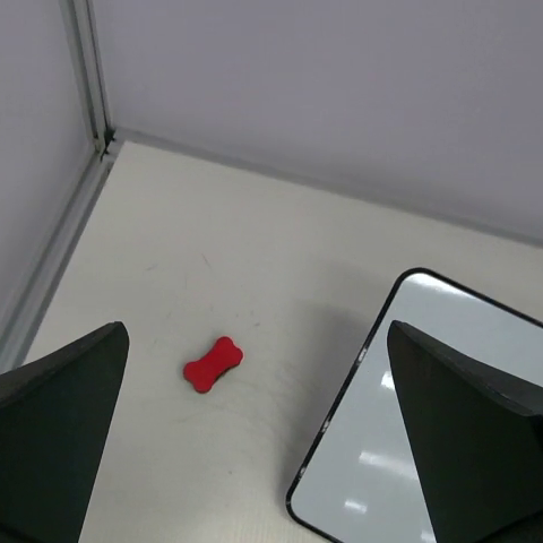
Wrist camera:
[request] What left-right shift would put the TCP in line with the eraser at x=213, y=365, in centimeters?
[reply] Roughly 5.7 centimeters to the left.
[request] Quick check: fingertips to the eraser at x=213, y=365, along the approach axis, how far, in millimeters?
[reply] Something like 176 millimeters.
